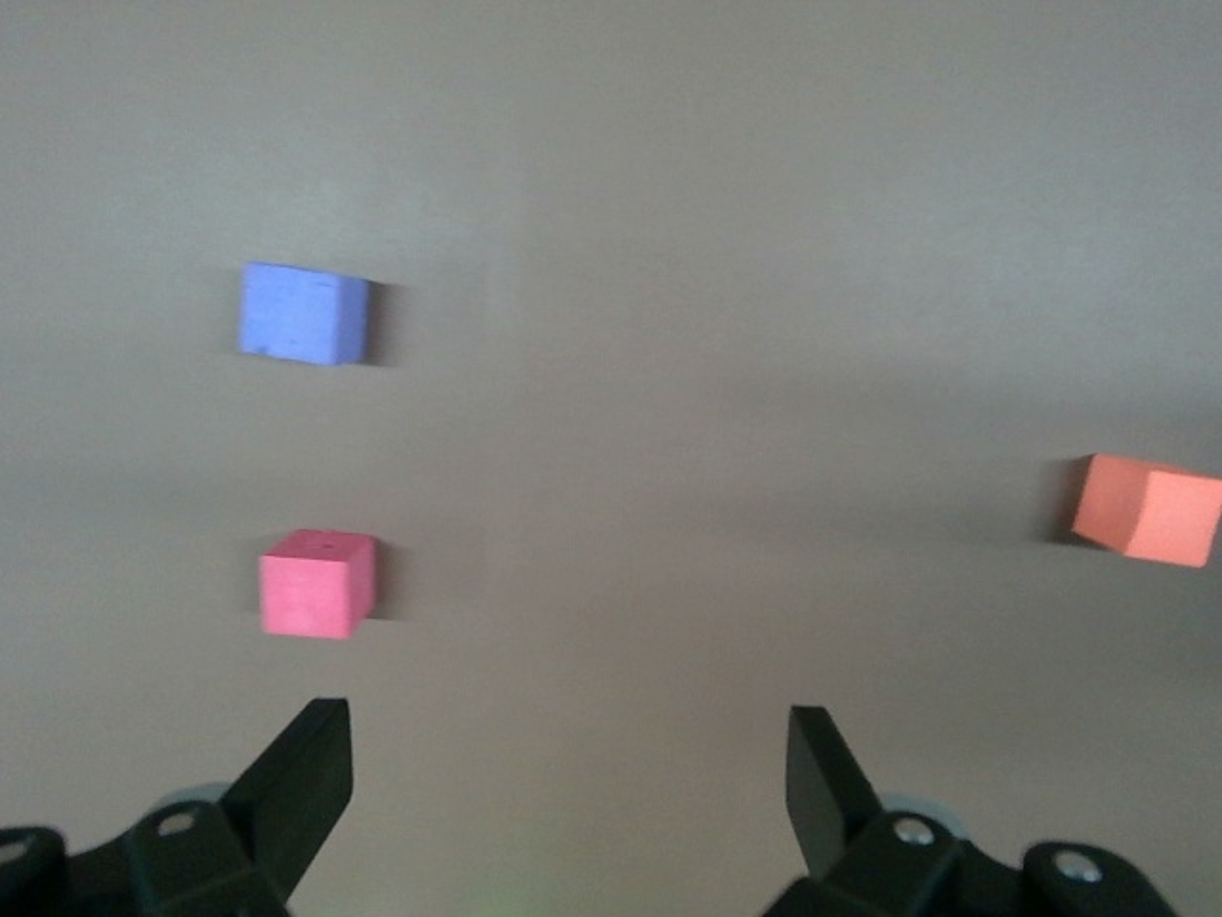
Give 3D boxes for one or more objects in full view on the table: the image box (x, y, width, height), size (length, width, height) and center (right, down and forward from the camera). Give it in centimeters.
- blue cube: [241, 262, 129, 103], [6.9, 5.8, 5.9], [-20.5, -9.9, 50.9] cm
- pink cube: [260, 529, 116, 111], [6.9, 6.7, 5.7], [-21.2, 8.9, 55.0] cm

